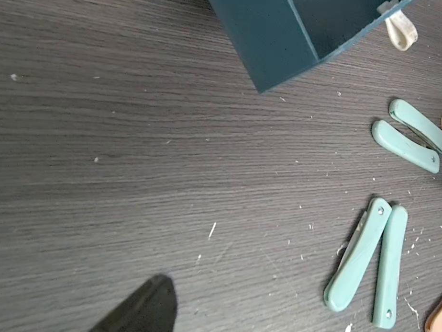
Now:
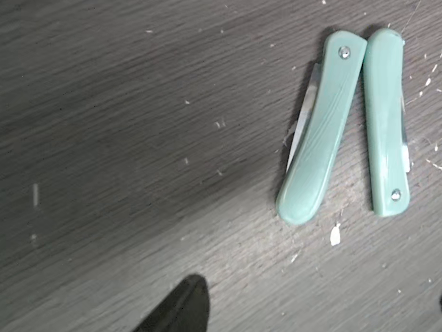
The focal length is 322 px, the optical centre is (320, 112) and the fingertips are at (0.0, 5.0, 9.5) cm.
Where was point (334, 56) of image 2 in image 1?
[375, 210]
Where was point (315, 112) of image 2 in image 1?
[360, 238]
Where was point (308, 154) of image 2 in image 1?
[352, 263]
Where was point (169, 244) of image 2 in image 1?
[262, 294]
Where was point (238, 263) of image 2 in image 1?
[292, 328]
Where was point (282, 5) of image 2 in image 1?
[356, 173]
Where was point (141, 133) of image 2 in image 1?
[274, 215]
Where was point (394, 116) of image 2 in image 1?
[396, 258]
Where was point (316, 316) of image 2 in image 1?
out of view
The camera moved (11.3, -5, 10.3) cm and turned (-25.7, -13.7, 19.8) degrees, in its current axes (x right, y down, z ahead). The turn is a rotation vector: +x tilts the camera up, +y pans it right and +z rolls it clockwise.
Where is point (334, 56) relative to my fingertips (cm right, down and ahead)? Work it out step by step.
Same point in image 1: (375, 210)
Lens distortion: small
Without the rotation = (375, 210) rotated by (25.7, 13.7, -19.8) degrees = (464, 26)
Disparity in x = 464 - 334 = 130 px
Pixels from centre = 464 - 320 = 144 px
Depth = (focal length * move right - pixels from centre * move ahead) / disparity = (322 * 11.3 - 144 * 10.3) / 130 = (3638.6 - 1483.2) / 130 = 2155.4 / 130 = 16.6 cm
Right of the camera ~ 0.7 cm
Down from the camera ~ -2.7 cm
From the fingertips = (right, down, depth) - fingertips = (0.7, -2.7, 16.6) - (0.0, 5.0, 9.5) = (0.7, -7.7, 7.1) cm
Between the fingers? no
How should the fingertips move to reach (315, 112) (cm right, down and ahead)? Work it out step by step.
Same point in image 1: (360, 238)
Lens distortion: small
Without the rotation = (360, 238) rotated by (25.7, 13.7, -19.8) degrees = (454, 58)
Disparity in x = 454 - 315 = 139 px
Pixels from centre = 454 - 320 = 134 px
Depth = (focal length * move right - pixels from centre * move ahead) / disparity = (322 * 11.3 - 134 * 10.3) / 139 = (3638.6 - 1380.2) / 139 = 2258.4 / 139 = 16.2 cm
Right of the camera = (x - centre x) * depth / focal length = (315 - 320) * 16.2 / 322 = -0.3 cm
Down from the camera = (y - centre y) * depth / focal length = (112 - 112) * 16.2 / 322 = 0.0 cm
From the fingertips = (right, down, depth) - fingertips = (-0.3, 0.0, 16.2) - (0.0, 5.0, 9.5) = (-0.3, -5.0, 6.7) cm
Between the fingers? no
